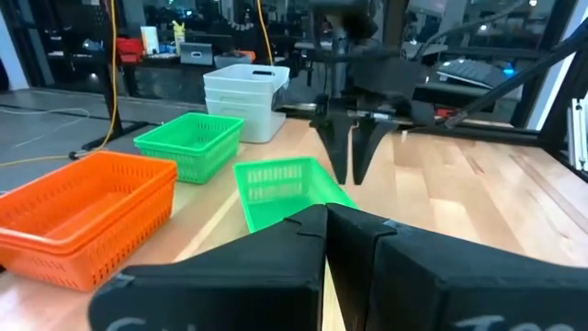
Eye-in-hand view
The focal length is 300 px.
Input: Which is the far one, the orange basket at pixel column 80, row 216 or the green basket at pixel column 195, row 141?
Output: green basket
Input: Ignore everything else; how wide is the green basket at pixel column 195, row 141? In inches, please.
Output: 6.6
